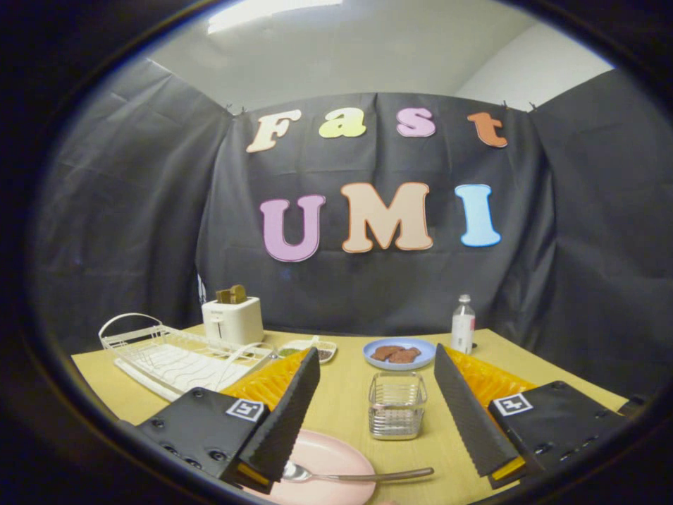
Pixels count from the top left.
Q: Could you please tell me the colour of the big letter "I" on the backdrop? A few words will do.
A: Light blue
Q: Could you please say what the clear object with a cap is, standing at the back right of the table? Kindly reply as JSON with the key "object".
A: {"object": "bottle"}
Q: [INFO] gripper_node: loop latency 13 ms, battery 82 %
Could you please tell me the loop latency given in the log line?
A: The loop latency is 13 ms.
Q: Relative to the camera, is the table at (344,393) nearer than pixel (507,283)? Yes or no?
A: Yes
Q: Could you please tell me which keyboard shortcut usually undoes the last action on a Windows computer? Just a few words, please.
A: Ctrl + Z
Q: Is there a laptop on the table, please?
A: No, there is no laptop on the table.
